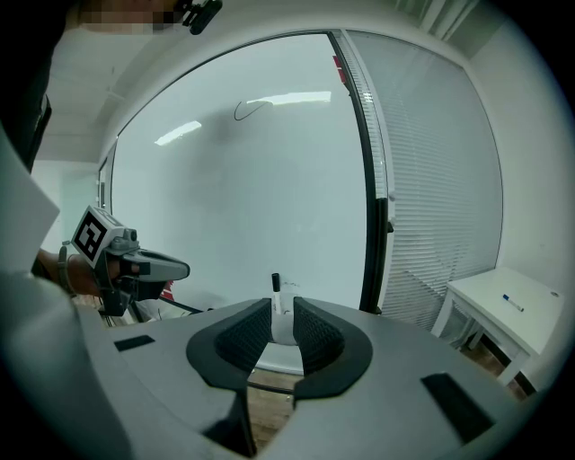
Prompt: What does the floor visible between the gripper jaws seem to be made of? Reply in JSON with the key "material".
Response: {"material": "wood or a wood-look surface"}

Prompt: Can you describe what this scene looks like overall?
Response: This is a wide-angle view of a bright room with pale walls, and a large glossy board fills much of the background. Dark gripper jaws are in the foreground, and another hand-held device is at the left. A panel with blinds and a small white table are on the right.

Prompt: Along the viewing direction, how far away is the marker at 276,285?
Response: 28.7 centimetres.

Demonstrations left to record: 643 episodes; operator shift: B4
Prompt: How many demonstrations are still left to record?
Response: There are 643 episodes left to record.

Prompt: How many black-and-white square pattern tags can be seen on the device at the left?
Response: Just one

